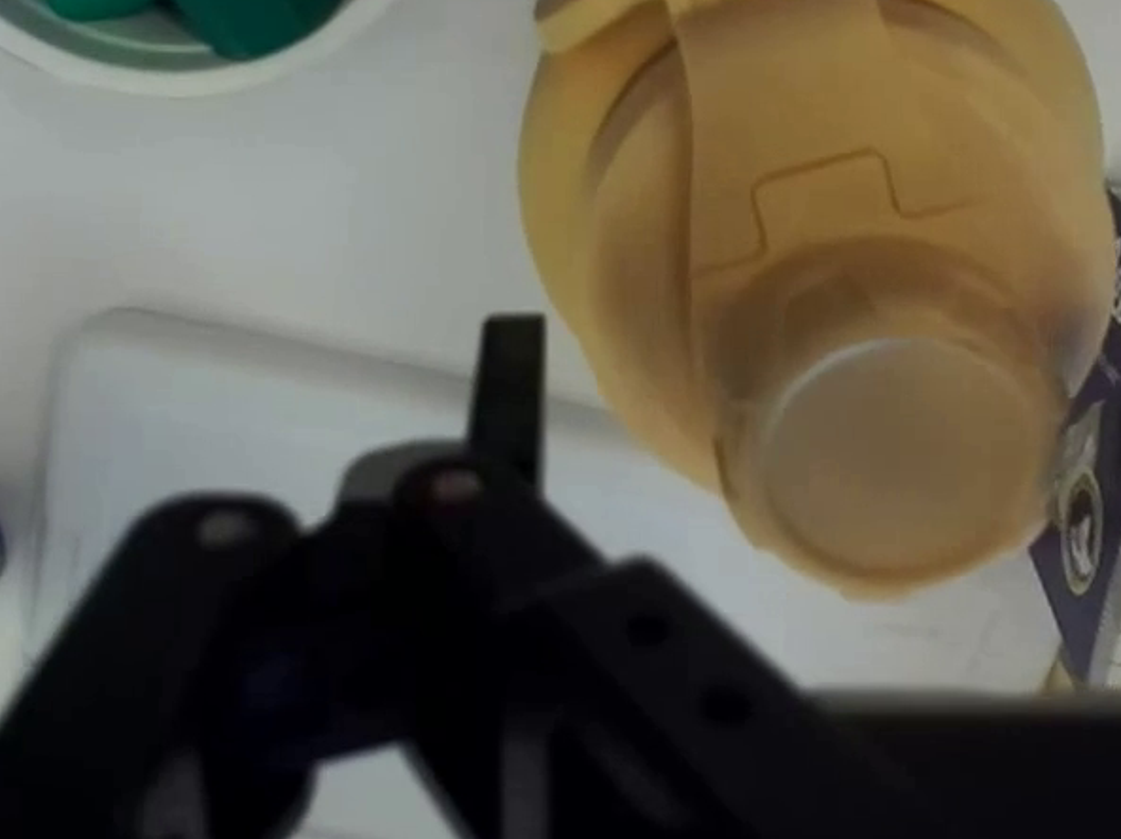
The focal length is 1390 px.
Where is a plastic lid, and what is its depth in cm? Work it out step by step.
Position in the image: (898, 448)
Edges: (750, 425), (1039, 491)
Span in the image = sqrt((1039 - 750)^2 + (491 - 425)^2) = 296 px
Real span: about 3.2 cm
Distance from the camera = focal length * real span / span in the image = 1390 * 3.2 / 296 = 15.0 cm
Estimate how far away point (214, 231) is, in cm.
41.6
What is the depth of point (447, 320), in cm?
42.4
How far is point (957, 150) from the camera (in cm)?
15.2
